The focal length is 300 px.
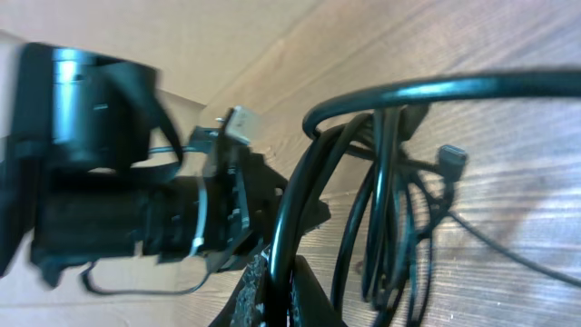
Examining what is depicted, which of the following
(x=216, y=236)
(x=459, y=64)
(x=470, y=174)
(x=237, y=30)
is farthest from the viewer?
(x=237, y=30)

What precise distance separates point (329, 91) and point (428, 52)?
0.168m

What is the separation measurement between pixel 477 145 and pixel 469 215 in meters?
0.066

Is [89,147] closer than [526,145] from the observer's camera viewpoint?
Yes

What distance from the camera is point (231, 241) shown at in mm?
203

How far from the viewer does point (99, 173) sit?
0.179 meters

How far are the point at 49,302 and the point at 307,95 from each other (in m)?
0.762

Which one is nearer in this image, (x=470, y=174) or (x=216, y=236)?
(x=216, y=236)

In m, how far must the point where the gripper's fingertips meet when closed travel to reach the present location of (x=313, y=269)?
0.349

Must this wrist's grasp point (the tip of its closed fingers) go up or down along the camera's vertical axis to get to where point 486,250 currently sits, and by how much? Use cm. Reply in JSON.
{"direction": "down", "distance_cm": 4.2}

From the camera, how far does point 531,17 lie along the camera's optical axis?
0.858 feet

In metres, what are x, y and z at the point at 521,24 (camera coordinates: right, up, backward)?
(0.214, 0.126, -0.267)

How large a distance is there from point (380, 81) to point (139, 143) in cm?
31.8

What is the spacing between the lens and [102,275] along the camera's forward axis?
0.760m

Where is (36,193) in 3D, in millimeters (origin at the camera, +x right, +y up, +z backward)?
(-134, -16, -155)

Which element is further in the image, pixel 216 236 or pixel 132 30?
pixel 132 30

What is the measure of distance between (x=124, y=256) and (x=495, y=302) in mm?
285

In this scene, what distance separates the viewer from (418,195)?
31.4 centimetres

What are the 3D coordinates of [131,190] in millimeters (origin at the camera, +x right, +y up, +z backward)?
(-97, -17, -180)

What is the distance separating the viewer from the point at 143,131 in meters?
0.171

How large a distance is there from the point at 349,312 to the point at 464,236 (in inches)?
6.55

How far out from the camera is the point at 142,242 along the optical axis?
180 millimetres

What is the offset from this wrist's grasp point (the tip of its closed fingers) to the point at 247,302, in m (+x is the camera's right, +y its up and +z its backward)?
(-0.009, 0.004, 0.031)

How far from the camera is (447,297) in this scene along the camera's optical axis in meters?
0.271

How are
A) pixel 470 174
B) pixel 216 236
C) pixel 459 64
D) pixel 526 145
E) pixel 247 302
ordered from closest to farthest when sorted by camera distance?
pixel 247 302, pixel 216 236, pixel 526 145, pixel 470 174, pixel 459 64

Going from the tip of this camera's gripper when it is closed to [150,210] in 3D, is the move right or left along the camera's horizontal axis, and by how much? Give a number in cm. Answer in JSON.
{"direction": "left", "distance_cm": 8.4}

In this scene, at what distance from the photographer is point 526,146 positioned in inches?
9.66
